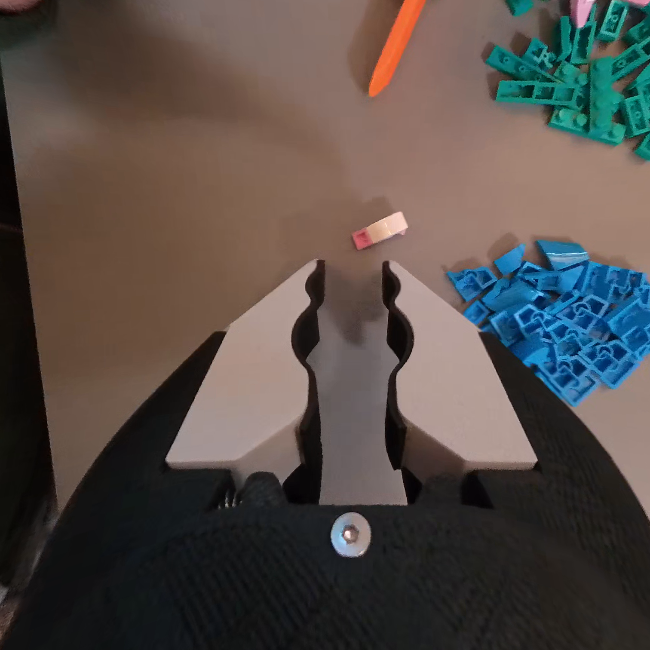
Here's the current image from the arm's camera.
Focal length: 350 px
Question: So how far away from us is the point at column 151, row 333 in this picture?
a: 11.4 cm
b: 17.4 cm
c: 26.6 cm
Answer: b

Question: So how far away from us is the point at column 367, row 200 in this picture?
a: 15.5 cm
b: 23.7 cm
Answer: a

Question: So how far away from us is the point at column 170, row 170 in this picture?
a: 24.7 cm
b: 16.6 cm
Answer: b

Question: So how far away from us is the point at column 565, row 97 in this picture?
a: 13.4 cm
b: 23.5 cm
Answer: a

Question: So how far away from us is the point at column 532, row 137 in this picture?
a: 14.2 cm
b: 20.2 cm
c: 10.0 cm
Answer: a

